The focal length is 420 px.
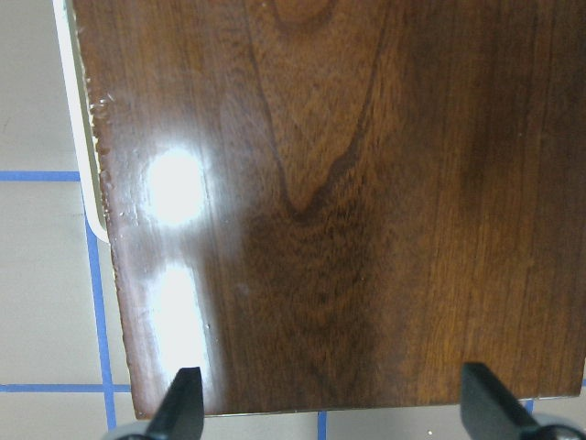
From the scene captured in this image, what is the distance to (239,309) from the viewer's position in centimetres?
16.6

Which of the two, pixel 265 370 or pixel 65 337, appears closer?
pixel 265 370

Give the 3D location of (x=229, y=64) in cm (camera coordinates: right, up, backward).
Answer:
(-2.3, 5.4, -14.6)

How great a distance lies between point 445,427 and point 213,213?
18.28 inches

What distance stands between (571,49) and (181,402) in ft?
0.559

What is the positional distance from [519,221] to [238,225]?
0.342 feet

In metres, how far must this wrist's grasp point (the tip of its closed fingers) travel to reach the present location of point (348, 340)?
0.016

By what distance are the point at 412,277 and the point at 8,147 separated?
423mm

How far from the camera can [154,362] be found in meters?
0.171

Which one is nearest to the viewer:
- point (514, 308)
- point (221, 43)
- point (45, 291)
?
point (221, 43)

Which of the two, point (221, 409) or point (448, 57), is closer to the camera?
point (448, 57)

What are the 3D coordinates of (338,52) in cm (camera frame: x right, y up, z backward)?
(1.5, 5.8, -14.5)

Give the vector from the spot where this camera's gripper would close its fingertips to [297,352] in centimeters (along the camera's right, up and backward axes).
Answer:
(-1.2, 0.5, -0.9)

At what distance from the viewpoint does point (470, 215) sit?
15.7 cm

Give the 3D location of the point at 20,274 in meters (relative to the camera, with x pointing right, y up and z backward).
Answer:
(-0.289, -0.055, -0.445)

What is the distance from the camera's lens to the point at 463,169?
0.153 metres

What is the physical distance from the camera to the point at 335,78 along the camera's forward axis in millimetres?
147

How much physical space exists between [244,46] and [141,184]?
61 millimetres

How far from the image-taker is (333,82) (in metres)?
0.147

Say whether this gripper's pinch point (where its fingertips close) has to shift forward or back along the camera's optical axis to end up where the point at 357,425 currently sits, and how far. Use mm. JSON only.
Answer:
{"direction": "forward", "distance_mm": 333}

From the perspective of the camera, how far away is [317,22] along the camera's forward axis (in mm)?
143

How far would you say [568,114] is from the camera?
0.489 feet

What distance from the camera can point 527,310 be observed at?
0.540ft

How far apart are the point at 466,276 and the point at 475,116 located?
0.194 feet

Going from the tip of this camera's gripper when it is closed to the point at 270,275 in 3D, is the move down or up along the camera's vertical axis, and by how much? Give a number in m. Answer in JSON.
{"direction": "up", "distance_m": 0.037}

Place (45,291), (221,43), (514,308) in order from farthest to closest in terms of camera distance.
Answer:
(45,291)
(514,308)
(221,43)
